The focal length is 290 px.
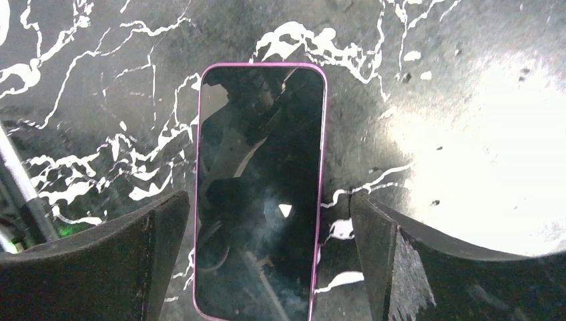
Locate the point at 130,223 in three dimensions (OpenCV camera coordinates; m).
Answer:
(-0.052, 0.020, 0.097)

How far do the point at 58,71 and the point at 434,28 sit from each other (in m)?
0.231

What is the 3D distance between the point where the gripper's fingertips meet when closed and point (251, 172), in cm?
2.3

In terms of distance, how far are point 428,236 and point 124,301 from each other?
9.6 centimetres

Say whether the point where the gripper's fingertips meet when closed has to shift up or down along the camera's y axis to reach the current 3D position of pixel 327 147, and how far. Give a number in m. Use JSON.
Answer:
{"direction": "up", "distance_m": 0.026}

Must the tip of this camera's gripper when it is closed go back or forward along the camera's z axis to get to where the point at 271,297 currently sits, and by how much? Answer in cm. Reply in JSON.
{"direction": "forward", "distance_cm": 2.1}

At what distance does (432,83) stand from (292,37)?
0.242 ft

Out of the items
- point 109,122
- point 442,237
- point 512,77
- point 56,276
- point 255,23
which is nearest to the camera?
point 56,276

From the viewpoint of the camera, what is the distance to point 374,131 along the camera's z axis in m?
0.147

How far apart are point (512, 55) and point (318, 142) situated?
0.096 metres

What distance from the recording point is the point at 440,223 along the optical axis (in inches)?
5.67

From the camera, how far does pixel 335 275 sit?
0.160m

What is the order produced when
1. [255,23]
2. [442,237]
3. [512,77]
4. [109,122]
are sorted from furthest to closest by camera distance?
[109,122]
[255,23]
[512,77]
[442,237]

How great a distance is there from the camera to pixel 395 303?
9.3 cm

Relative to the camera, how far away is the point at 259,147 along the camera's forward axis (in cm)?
16.3

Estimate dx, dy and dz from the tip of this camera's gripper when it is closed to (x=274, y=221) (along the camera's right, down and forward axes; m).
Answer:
(0.003, 0.016, 0.016)

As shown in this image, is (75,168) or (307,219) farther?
(75,168)

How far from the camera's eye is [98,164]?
19.2 cm

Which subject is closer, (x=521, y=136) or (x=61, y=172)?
(x=521, y=136)

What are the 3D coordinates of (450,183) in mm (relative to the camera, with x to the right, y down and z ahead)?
(82, 10, 141)

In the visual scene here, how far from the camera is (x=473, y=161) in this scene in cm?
13.8

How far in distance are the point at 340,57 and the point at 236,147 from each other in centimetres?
7.4

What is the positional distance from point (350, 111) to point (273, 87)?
1.72 inches

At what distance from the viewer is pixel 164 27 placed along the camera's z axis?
0.170 meters

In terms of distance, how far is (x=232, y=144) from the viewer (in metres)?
0.167

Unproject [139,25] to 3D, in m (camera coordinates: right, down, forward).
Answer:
(-0.088, -0.084, 0.174)

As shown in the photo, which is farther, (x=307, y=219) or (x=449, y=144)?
(x=307, y=219)
